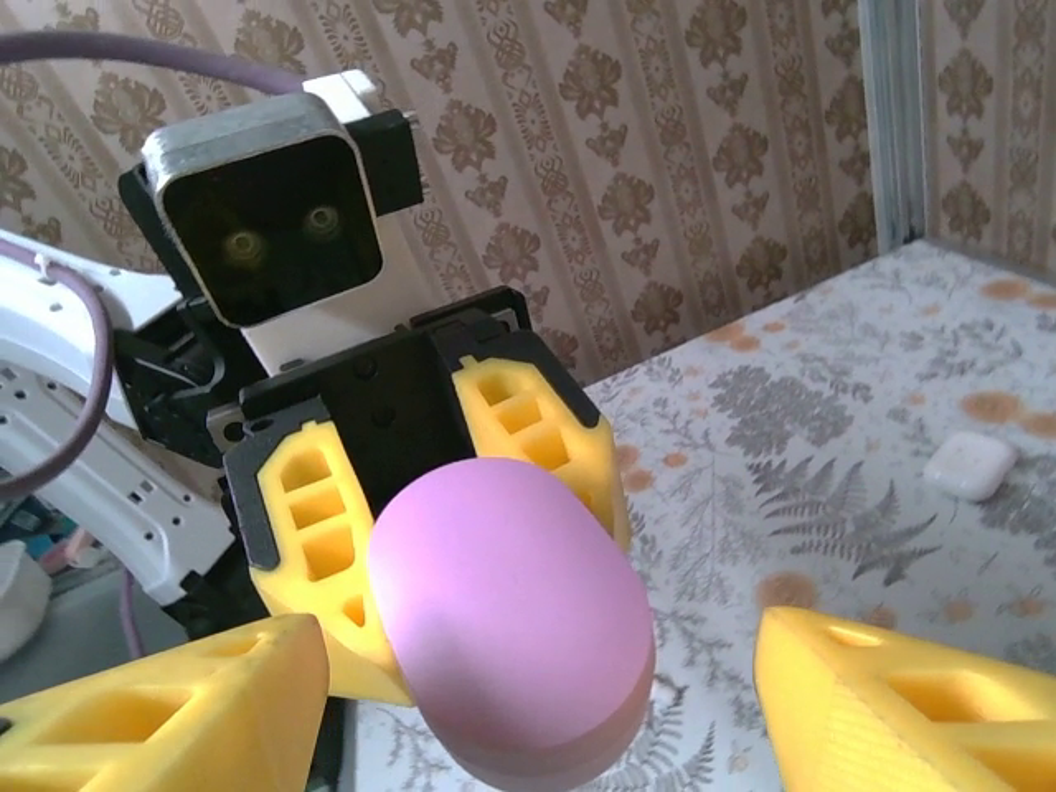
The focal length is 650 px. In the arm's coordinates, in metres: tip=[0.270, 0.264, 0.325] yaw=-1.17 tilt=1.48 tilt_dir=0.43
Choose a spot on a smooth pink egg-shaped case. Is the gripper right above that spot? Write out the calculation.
Smooth pink egg-shaped case: pixel (515, 611)
Going straight down, the gripper lands at: (541, 642)
Error right in the image ≈ -0.003 m
Error up in the image ≈ 0.005 m
Image right, in the arm's axes = (cos(yaw), sin(yaw)) = (cos(-1.17), sin(-1.17)) = (0.390, -0.921)
Image up, in the arm's axes = (-sin(yaw), cos(yaw)) = (0.921, 0.390)
Move = error right × image right + error up × image up = -0.003 × (0.390, -0.921) + 0.005 × (0.921, 0.390) = (0.003, 0.005) m
Target = tip + move = (0.270, 0.264) + (0.003, 0.005) = (0.273, 0.269) m
Length of the move = √(0.003² + 0.005²) = 0.006 m
Lined up (within 0.02 m)? 0.006 < 0.02, so yes
